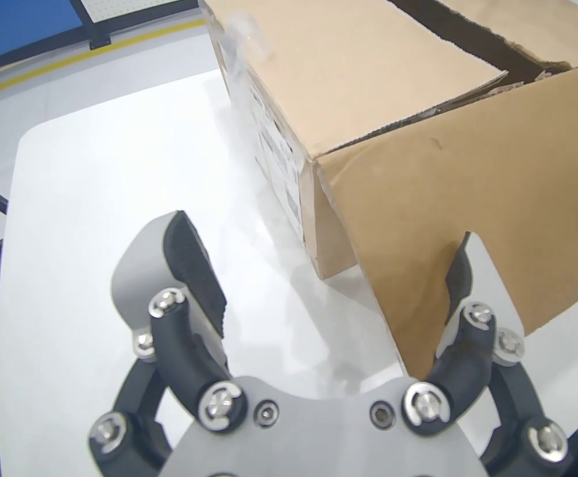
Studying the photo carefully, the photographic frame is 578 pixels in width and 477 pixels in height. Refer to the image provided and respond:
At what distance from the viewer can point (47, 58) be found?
5.950 feet

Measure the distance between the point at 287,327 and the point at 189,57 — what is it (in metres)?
1.96

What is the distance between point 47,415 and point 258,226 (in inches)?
9.16

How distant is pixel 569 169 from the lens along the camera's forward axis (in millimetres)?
131

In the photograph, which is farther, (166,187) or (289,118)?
(166,187)

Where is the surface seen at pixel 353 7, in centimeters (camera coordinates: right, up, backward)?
(4.4, 16.2, -17.4)

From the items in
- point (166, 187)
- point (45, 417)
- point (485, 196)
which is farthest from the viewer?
point (166, 187)

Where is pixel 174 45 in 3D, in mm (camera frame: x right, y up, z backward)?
(-747, 1247, -1747)

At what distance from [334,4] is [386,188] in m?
0.16

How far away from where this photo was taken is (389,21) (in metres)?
0.16

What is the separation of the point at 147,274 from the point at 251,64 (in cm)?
13.6

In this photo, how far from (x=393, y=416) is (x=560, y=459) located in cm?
4.6

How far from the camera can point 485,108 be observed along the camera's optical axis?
124 millimetres

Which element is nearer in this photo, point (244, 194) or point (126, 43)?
point (244, 194)

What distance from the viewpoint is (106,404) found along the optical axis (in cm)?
23.5

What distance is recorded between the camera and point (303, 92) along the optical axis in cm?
14.0

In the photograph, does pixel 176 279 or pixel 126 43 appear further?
pixel 126 43

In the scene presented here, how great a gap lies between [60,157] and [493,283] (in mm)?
485

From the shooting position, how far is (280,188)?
0.24 metres

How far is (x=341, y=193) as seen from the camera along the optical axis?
0.12 meters

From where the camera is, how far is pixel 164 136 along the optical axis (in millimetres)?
374

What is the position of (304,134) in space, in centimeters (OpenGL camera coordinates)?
(0.7, 4.9, -12.7)

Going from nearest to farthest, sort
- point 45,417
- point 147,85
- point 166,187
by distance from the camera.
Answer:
point 45,417 → point 166,187 → point 147,85
